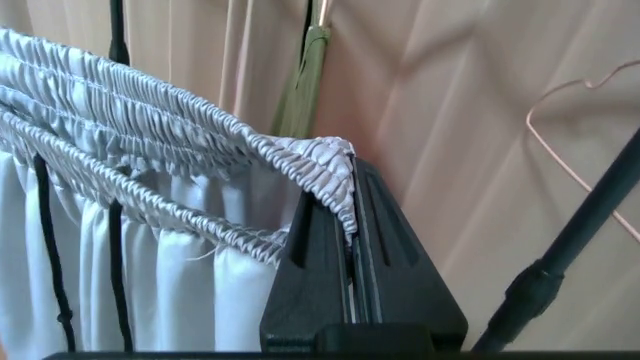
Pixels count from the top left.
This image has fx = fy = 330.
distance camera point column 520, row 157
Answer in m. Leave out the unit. 0.423
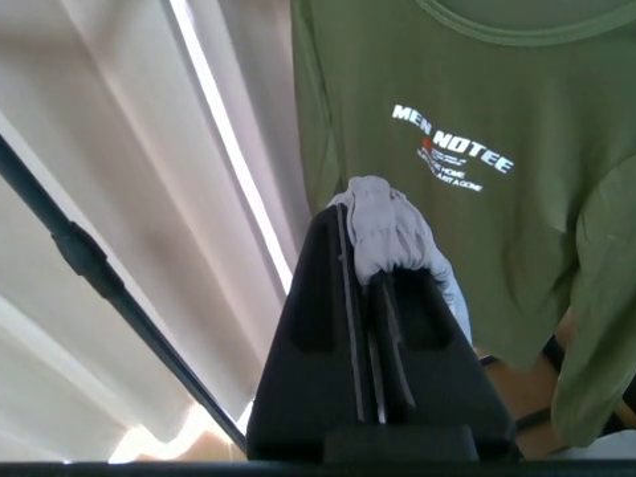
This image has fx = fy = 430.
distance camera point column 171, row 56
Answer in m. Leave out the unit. 0.479
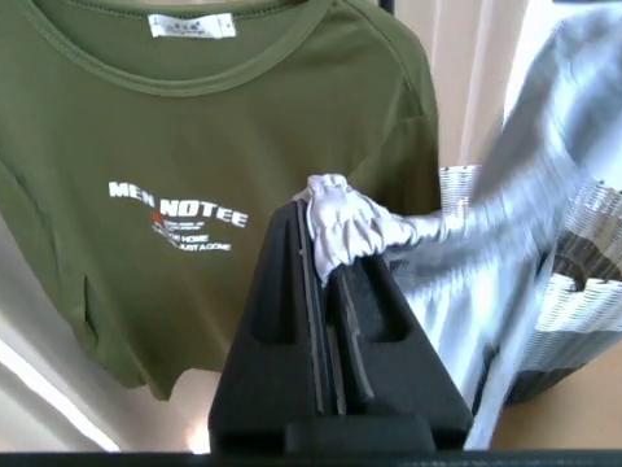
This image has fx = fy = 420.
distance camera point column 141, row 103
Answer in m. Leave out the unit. 0.343
